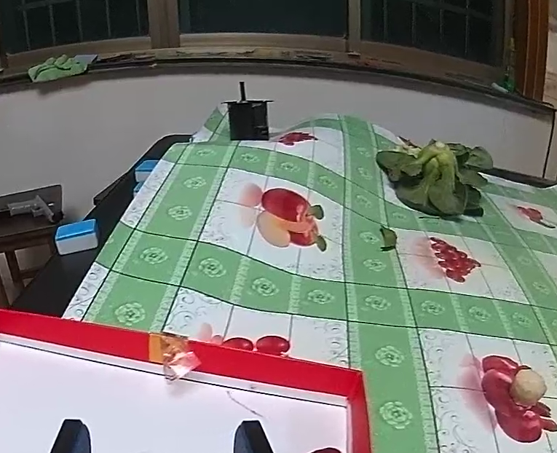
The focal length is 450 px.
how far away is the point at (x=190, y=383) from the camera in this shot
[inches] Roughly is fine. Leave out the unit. 10
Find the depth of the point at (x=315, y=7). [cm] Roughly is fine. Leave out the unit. 144
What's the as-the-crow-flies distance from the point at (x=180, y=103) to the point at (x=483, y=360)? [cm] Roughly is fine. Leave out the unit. 126
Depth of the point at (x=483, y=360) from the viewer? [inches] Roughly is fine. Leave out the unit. 13
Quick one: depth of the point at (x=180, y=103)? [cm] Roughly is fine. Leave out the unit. 138
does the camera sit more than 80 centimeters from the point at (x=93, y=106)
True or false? True.
